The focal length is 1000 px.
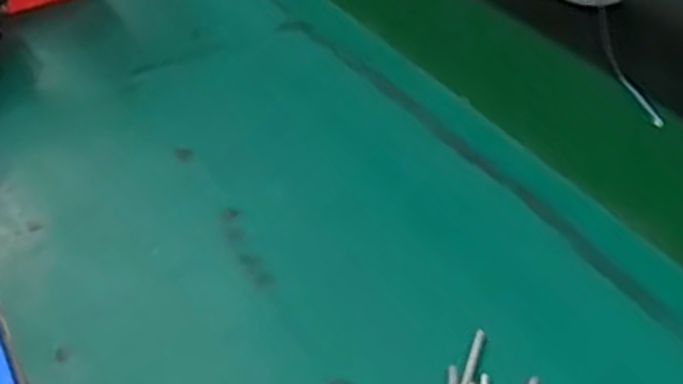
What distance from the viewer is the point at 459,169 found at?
75.0cm

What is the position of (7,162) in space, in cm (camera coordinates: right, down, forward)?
(-26.3, -2.3, 78.4)

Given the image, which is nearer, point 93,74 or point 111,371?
point 111,371

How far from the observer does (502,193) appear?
730 millimetres

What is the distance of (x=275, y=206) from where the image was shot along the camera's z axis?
70.9cm

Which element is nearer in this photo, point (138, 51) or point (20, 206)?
point (20, 206)

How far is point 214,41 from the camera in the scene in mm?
904

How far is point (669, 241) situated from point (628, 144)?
81mm

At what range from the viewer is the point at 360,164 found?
74.1cm

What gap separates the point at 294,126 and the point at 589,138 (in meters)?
0.242

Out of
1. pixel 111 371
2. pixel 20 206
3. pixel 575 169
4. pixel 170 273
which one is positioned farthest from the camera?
pixel 575 169

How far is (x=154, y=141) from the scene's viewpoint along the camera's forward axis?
0.781m

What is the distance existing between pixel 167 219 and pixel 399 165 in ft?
0.576

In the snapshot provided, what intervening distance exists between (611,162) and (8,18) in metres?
0.585

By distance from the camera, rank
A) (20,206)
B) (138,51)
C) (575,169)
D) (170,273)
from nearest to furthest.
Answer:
(170,273), (20,206), (575,169), (138,51)

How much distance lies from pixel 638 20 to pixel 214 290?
0.494 meters

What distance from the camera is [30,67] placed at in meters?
0.906

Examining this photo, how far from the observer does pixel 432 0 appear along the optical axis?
984 millimetres

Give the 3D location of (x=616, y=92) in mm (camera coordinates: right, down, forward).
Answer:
(226, -82, 815)

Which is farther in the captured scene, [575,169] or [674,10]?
[674,10]

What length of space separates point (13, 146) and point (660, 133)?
51.7 cm

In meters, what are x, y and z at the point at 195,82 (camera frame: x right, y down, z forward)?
(-0.124, -0.093, 0.841)

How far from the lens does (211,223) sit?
703 mm
